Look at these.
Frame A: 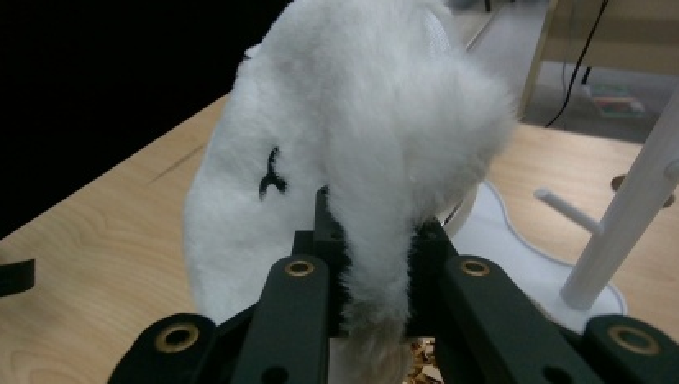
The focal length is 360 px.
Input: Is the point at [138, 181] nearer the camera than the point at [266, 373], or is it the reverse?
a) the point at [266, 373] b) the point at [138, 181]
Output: a
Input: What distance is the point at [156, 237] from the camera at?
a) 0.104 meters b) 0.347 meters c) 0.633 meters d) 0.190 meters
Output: b
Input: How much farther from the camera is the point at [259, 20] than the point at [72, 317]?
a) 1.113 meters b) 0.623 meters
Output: a
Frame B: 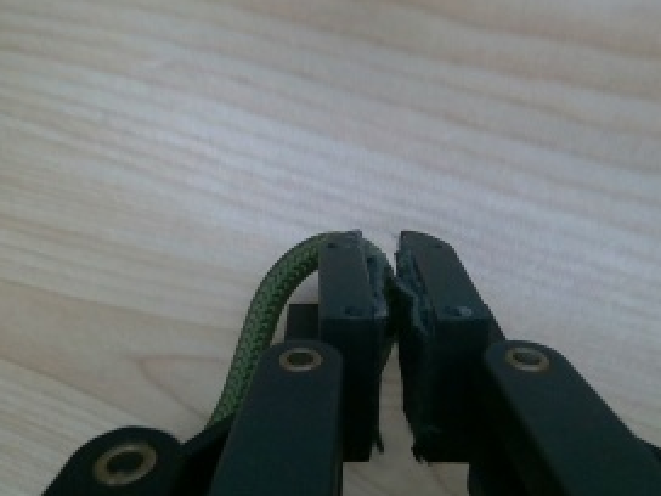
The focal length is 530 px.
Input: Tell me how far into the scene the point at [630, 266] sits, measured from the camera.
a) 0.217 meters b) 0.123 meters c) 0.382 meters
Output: b
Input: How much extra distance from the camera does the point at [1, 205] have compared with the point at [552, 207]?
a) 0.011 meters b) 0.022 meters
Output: b
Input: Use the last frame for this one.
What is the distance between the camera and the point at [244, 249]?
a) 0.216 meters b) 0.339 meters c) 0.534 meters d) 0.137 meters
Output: d
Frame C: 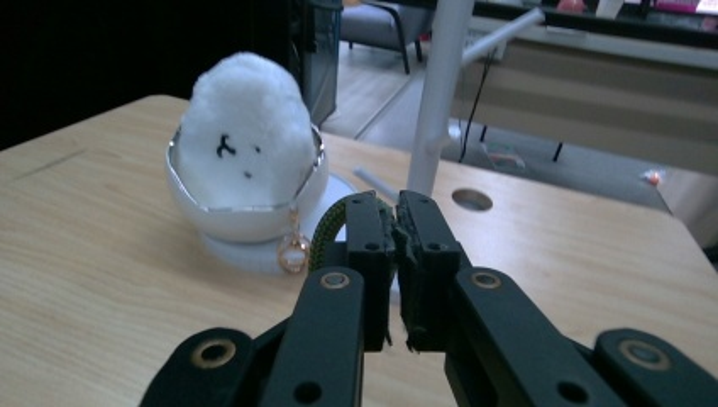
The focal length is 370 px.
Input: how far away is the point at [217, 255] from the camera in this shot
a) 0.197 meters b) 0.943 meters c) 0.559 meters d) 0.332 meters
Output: d
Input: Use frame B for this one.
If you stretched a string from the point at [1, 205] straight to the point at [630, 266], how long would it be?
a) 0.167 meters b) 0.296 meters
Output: a
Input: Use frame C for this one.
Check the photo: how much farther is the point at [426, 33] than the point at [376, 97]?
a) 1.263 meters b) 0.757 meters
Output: b
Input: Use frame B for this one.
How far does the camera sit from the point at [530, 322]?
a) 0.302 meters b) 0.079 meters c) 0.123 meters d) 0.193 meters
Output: c
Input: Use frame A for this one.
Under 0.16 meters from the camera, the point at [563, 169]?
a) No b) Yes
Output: a
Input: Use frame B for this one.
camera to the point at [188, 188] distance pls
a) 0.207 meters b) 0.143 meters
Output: b
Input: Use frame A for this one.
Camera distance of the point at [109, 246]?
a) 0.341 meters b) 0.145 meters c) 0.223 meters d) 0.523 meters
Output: a
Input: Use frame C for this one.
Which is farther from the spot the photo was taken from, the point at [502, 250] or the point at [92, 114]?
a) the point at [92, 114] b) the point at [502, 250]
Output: a
